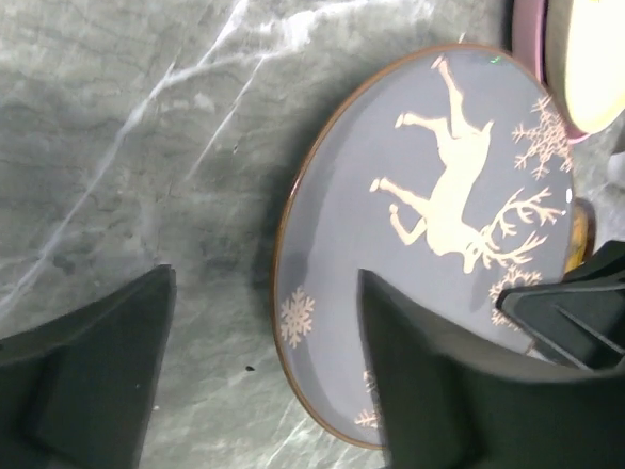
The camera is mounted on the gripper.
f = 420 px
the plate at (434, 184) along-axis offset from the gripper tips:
7.4 cm
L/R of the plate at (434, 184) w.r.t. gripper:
right
